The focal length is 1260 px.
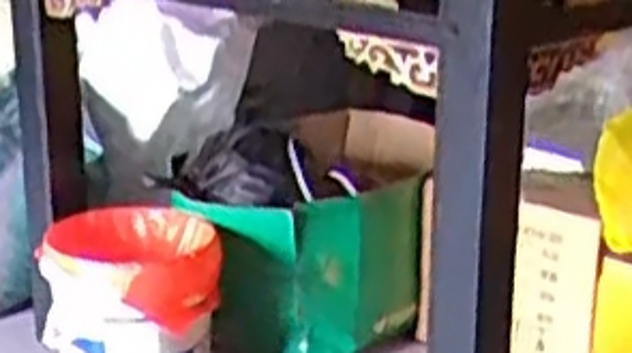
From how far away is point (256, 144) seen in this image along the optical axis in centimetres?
190.4

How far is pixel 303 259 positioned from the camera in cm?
195.3

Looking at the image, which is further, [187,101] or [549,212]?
[187,101]

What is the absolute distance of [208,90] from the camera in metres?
2.22

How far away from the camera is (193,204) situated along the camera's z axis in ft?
6.39

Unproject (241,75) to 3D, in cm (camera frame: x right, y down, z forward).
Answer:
(-13.1, -17.5, 220.3)

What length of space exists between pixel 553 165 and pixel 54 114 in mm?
789

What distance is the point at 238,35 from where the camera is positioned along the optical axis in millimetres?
2087

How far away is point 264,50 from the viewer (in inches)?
90.74

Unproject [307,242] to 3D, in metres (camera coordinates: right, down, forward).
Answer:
(-0.013, 0.102, 1.940)

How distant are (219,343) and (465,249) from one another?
77.3 centimetres

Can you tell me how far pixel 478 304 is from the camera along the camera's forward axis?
137.7 centimetres

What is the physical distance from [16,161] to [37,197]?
0.365 ft

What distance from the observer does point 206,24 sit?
209.2 centimetres

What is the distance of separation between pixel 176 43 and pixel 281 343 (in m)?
0.54

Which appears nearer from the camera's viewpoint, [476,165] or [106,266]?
[476,165]

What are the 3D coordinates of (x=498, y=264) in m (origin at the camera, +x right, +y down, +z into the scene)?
(0.193, 0.093, 1.341)

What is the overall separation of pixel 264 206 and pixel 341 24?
581 mm

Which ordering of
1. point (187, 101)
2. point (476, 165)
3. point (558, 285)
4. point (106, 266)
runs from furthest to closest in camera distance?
point (187, 101), point (558, 285), point (106, 266), point (476, 165)

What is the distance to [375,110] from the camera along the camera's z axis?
2.25m

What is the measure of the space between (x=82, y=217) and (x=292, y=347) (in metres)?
0.39

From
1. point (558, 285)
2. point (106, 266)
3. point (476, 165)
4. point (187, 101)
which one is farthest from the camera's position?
point (187, 101)

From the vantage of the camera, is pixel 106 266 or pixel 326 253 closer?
pixel 106 266
